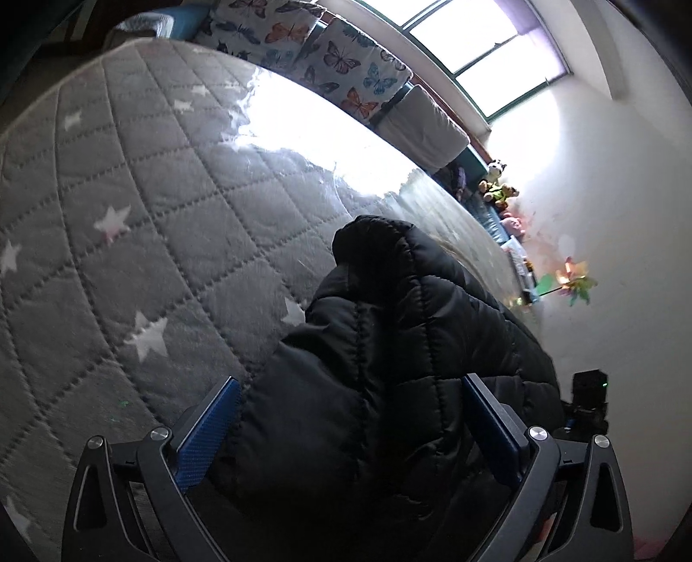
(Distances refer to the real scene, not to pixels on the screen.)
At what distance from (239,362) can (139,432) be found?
0.223 feet

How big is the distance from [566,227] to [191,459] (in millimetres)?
2319

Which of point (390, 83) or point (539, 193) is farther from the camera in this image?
point (539, 193)

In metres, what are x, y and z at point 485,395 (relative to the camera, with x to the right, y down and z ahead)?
(0.057, 0.041, 0.093)

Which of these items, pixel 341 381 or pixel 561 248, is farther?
pixel 561 248

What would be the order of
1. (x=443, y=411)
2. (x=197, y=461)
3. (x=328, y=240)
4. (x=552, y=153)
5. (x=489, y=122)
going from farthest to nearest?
(x=489, y=122)
(x=552, y=153)
(x=328, y=240)
(x=443, y=411)
(x=197, y=461)

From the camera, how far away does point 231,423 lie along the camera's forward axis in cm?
10.2

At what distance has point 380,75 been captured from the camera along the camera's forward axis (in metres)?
1.145

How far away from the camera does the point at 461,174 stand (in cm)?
185.5

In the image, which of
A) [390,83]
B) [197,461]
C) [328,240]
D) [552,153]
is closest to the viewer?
[197,461]

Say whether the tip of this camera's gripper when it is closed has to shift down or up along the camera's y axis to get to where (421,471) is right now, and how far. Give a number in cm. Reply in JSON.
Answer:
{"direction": "down", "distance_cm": 3.5}

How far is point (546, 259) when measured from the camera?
1.586 metres

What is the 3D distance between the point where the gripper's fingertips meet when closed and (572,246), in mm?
2141

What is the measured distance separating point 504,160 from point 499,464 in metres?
2.941

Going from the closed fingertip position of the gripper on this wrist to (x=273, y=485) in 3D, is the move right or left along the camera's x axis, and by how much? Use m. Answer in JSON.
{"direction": "left", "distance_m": 0.028}

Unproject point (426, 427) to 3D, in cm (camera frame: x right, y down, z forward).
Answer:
(3.3, 5.4, 9.5)

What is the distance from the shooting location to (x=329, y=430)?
0.100m

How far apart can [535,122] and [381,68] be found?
199.9cm

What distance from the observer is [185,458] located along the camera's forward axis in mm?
60

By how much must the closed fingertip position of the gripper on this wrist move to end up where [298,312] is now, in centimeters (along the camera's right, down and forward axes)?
(-3.0, -2.3, 4.3)

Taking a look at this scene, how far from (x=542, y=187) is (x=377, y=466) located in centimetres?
254.8

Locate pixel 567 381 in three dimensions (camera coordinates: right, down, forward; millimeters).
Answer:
(1475, 574, 1241)

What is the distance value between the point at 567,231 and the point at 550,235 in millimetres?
161

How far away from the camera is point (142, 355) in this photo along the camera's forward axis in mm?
98

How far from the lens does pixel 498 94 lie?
210.9cm

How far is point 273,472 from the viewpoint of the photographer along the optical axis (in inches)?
3.43

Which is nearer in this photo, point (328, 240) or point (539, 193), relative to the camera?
point (328, 240)
